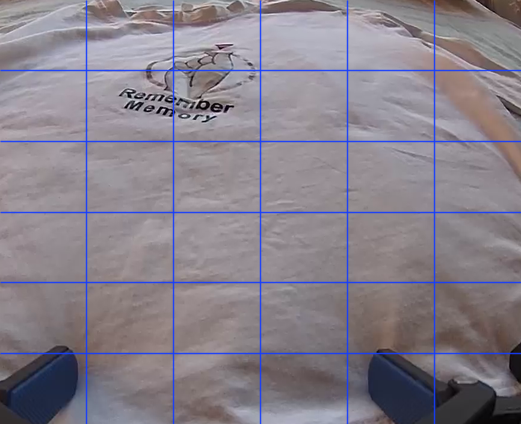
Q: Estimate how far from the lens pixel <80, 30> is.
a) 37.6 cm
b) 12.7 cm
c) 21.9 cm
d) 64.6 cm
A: a) 37.6 cm
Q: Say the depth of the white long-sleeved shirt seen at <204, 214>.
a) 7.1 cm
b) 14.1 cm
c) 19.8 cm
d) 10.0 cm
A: c) 19.8 cm
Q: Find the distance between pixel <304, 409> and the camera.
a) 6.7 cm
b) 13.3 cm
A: b) 13.3 cm
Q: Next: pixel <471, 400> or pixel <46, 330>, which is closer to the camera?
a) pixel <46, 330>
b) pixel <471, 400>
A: b) pixel <471, 400>
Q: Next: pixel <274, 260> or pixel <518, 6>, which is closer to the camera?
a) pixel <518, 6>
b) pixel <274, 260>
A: b) pixel <274, 260>
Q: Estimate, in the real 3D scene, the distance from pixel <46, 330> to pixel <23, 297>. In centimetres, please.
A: 2.0 cm
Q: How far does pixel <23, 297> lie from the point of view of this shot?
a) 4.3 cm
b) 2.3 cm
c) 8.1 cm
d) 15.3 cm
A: d) 15.3 cm
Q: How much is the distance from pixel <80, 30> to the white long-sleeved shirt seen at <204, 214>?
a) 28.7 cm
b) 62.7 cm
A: a) 28.7 cm
